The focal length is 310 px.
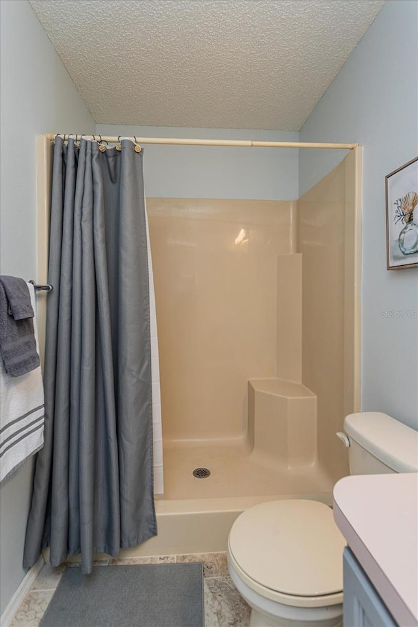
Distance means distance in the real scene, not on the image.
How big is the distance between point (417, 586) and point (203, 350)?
189 centimetres

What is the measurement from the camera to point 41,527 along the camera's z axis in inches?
51.1

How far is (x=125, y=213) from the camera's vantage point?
136cm

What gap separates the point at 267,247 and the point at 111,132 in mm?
1385

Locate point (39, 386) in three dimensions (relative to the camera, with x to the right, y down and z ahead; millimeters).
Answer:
(-639, 275, 1151)

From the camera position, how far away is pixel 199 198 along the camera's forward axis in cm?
224

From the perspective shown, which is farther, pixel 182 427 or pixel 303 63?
pixel 182 427

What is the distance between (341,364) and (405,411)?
505 millimetres

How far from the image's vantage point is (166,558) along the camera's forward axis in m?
1.46

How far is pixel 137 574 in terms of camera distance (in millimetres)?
1377

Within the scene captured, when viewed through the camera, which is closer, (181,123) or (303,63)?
(303,63)

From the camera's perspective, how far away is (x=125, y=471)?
53.9 inches

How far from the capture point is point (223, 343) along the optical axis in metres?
2.31

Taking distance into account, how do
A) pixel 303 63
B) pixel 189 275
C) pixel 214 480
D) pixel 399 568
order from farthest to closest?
pixel 189 275
pixel 214 480
pixel 303 63
pixel 399 568

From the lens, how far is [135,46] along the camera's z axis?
1.45m

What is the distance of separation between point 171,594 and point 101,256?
1.46 metres

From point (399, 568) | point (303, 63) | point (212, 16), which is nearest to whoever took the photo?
point (399, 568)

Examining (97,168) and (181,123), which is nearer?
(97,168)

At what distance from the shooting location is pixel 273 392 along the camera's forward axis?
208 cm

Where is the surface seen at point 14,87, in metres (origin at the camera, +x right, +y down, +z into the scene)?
(-0.73, -0.85, 1.14)

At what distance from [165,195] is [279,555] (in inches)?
83.5

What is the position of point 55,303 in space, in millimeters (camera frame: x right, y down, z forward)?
(-672, -44, 1334)

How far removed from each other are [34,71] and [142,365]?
1.34 meters
